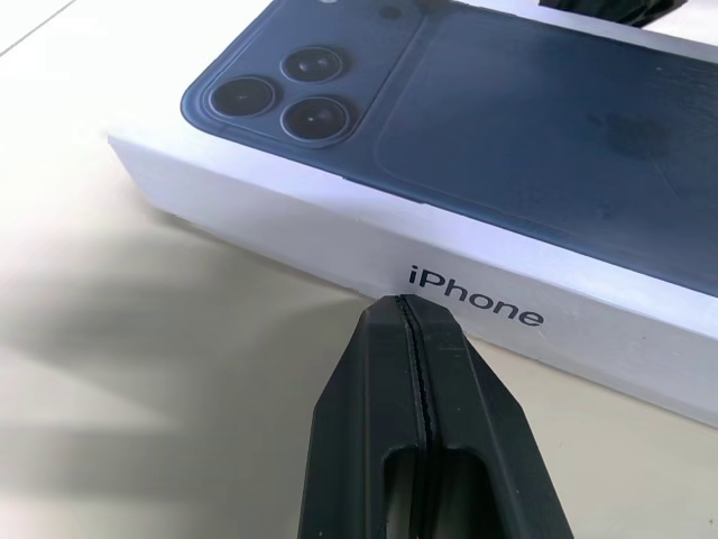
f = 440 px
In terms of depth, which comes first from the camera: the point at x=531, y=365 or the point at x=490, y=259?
Closer: the point at x=490, y=259
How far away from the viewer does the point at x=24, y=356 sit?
It's 104 mm away.
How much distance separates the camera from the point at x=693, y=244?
That's 85 mm.
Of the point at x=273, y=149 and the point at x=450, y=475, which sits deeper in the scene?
Looks like the point at x=273, y=149.
